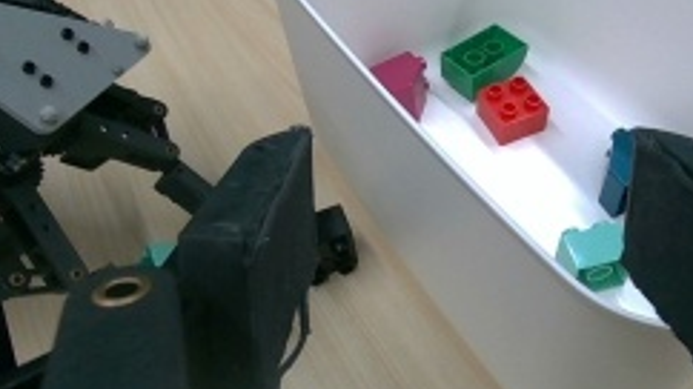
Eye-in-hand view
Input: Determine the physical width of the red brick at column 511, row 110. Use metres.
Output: 0.039 metres
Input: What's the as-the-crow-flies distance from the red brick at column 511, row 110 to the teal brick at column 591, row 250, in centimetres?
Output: 10.6 centimetres
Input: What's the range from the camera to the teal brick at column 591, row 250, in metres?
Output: 0.291 metres
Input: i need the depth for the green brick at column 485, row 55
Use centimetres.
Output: 39.6 centimetres
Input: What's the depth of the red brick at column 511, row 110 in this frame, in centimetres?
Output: 36.7 centimetres
